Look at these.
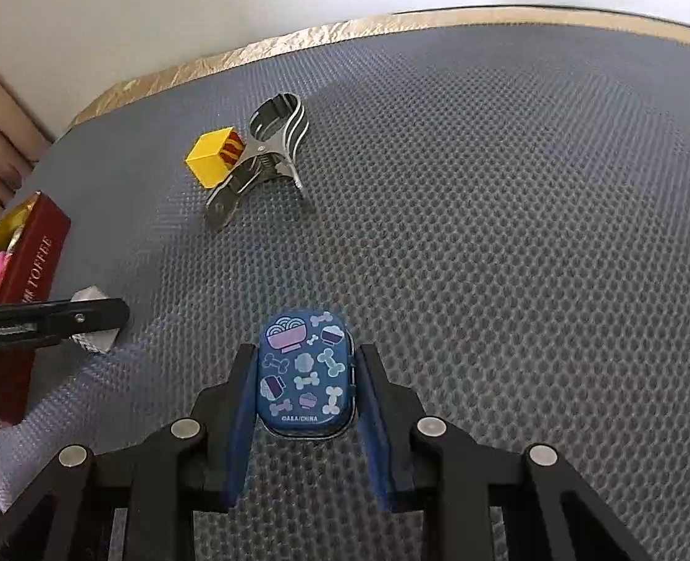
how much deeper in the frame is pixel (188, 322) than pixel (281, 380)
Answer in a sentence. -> Seen from the camera, pixel (188, 322) lies further off than pixel (281, 380) by about 10.6 centimeters.
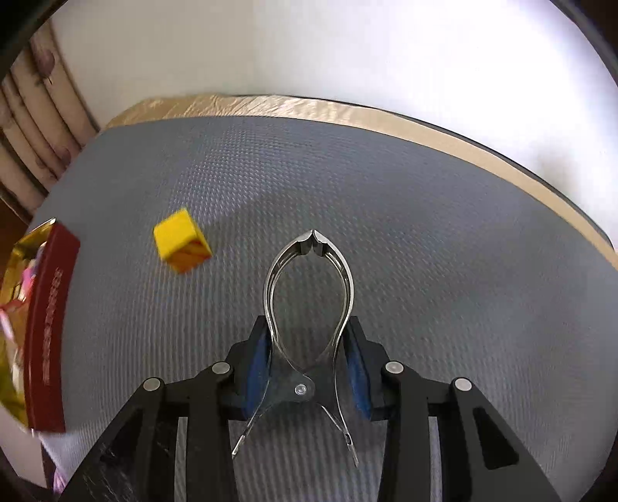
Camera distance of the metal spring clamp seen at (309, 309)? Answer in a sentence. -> From the lens, the metal spring clamp seen at (309, 309) is about 15.0 centimeters away.
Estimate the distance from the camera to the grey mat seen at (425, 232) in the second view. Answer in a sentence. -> Seen from the camera, the grey mat seen at (425, 232) in the second view lies at a depth of 18.8 centimeters.
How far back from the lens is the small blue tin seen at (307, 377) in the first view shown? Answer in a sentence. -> The small blue tin seen at (307, 377) in the first view shown is at a depth of 11.2 centimeters.
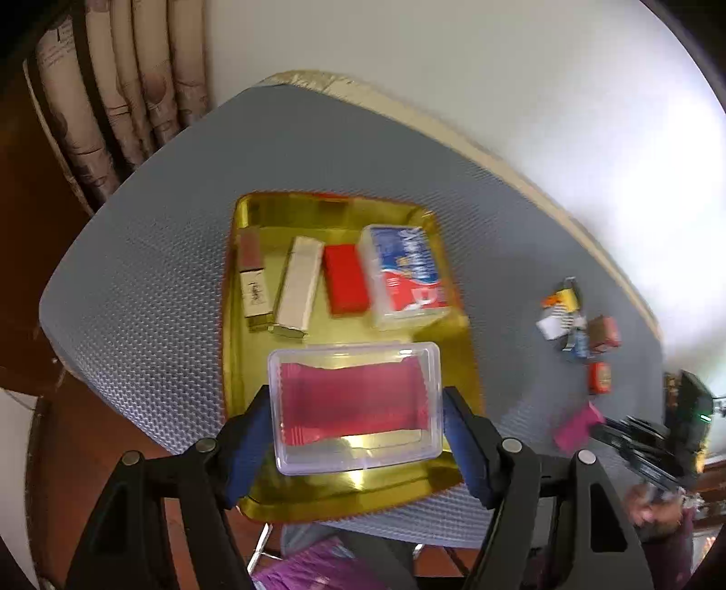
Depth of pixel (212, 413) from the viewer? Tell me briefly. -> The distance from the camera to pixel (212, 413) is 19.0 centimeters.
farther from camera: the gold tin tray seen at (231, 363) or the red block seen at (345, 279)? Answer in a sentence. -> Depth comparison of the gold tin tray seen at (231, 363) and the red block seen at (345, 279): the farther is the red block.
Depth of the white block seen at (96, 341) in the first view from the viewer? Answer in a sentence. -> The depth of the white block seen at (96, 341) in the first view is 21.1 centimeters.
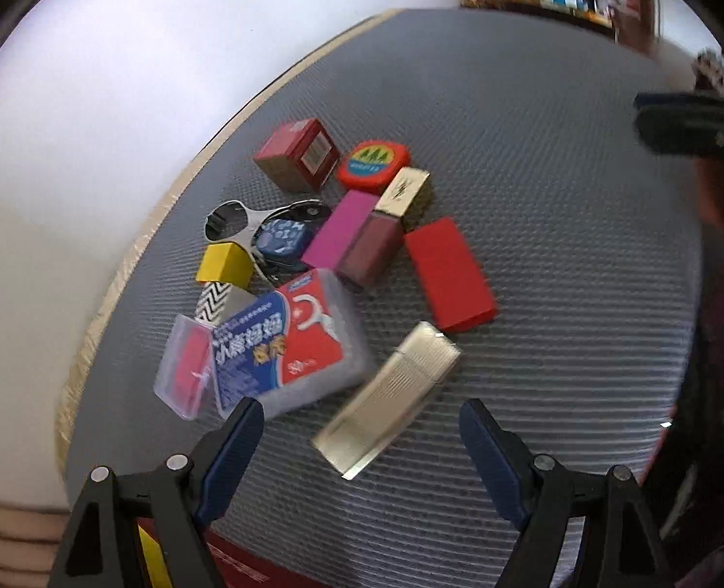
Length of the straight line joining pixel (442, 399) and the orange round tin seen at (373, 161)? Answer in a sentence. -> Pixel (442, 399) and the orange round tin seen at (373, 161) sit about 16.0 centimeters from each other.
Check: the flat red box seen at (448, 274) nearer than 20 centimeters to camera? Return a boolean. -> True
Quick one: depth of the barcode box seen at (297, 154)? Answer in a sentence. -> The estimated depth of the barcode box seen at (297, 154) from the camera is 20.1 centimeters.
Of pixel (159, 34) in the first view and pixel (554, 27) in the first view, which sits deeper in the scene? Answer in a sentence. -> Between pixel (159, 34) in the first view and pixel (554, 27) in the first view, the more distant from the lens is pixel (159, 34) in the first view.
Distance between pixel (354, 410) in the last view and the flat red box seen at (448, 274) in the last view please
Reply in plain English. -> Straight-line distance, pixel (354, 410) in the last view to the flat red box seen at (448, 274) in the last view: 8.5 centimeters.
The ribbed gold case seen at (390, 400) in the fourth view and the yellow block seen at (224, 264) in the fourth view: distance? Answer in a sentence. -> The 3D distance between the ribbed gold case seen at (390, 400) in the fourth view and the yellow block seen at (224, 264) in the fourth view comes to 14.7 centimeters.
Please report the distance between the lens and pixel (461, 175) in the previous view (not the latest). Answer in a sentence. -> The photo places pixel (461, 175) in the previous view (not the latest) at a depth of 35.9 centimeters.
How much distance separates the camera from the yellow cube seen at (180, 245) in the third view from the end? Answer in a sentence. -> The z-distance from the camera to the yellow cube seen at (180, 245) in the third view from the end is 15.0 centimeters.
